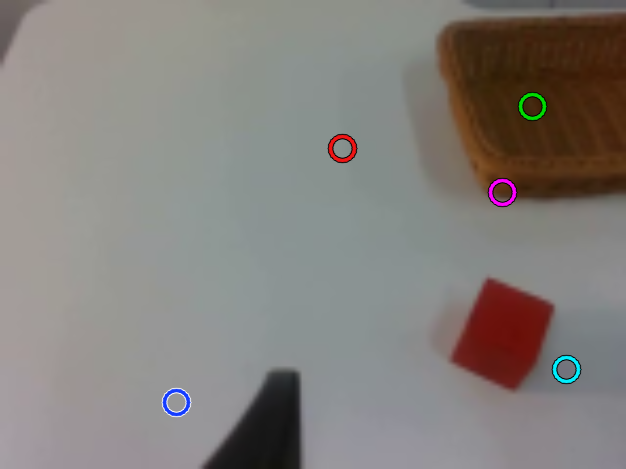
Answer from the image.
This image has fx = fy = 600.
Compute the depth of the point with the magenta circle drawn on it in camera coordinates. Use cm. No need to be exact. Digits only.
52
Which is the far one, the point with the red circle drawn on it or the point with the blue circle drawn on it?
point with the red circle drawn on it
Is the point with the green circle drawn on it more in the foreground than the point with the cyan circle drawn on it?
No.
